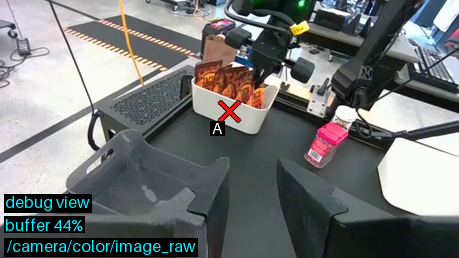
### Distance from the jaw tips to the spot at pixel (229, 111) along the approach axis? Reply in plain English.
Approximately 42.7 cm.

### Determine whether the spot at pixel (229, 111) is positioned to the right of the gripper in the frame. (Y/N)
N

